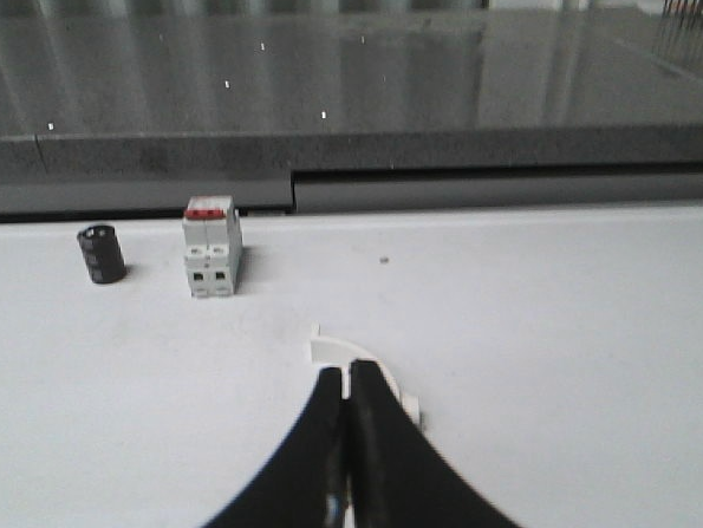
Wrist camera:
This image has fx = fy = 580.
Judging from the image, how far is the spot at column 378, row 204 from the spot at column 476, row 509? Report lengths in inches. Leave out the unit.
21.4
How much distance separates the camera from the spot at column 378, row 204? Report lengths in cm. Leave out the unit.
60.4
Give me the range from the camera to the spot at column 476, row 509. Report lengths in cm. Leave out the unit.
6.8
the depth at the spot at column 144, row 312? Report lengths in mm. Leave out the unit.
469
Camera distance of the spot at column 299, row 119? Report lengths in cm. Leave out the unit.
56.5
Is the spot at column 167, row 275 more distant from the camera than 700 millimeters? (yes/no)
no
